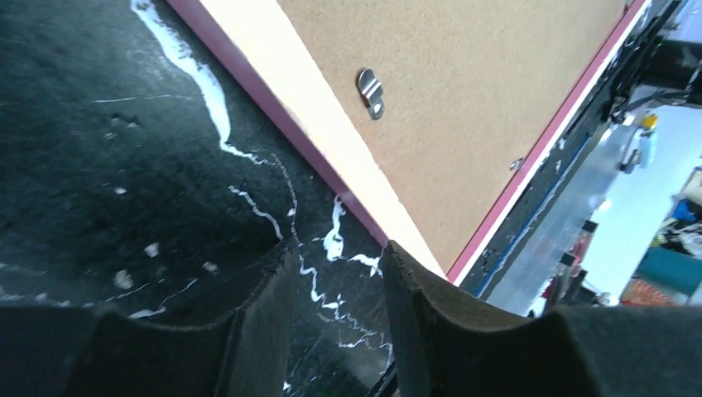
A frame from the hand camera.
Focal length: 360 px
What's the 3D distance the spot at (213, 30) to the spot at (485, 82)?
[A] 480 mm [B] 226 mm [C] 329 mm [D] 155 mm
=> D
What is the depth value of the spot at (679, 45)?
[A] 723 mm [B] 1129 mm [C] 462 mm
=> C
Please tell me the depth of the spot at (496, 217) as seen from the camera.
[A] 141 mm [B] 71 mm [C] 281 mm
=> C
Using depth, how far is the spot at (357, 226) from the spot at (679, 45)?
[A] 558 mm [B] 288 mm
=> A
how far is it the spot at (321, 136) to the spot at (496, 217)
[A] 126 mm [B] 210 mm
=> B
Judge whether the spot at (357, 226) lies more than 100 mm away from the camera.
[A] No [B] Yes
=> B
